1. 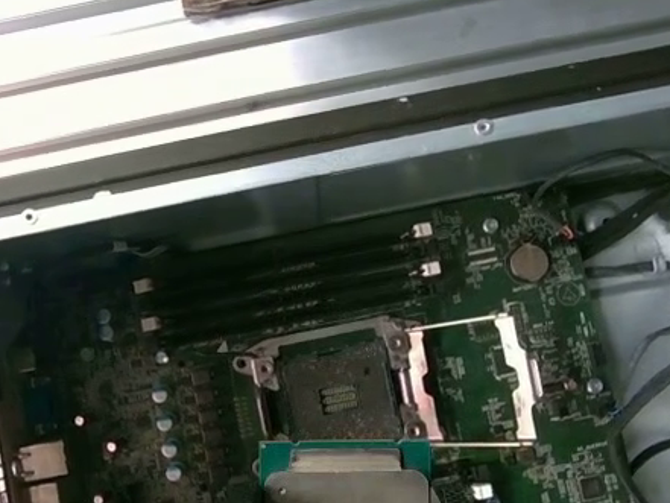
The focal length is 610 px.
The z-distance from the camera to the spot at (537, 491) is 31.4 cm.
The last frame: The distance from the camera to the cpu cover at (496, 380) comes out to 32.1 cm.
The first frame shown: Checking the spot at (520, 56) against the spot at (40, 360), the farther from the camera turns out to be the spot at (520, 56).
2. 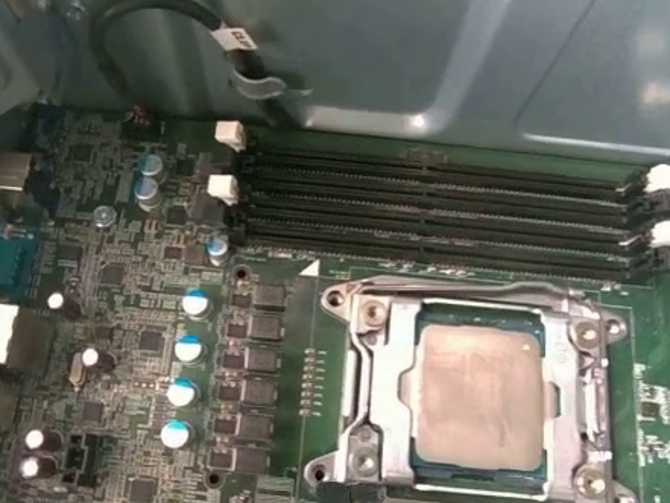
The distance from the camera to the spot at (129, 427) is 18.2 cm.
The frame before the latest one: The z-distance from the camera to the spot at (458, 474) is 31.1 cm.
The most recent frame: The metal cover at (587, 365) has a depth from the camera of 19.5 cm.
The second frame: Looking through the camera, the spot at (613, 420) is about 19.4 cm away.
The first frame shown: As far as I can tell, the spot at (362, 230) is 32.7 cm from the camera.
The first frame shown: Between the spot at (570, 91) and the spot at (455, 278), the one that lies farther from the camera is the spot at (455, 278).
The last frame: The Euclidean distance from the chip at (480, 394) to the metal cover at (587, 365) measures 3.8 cm.
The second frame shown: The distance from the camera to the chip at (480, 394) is 18.6 cm.
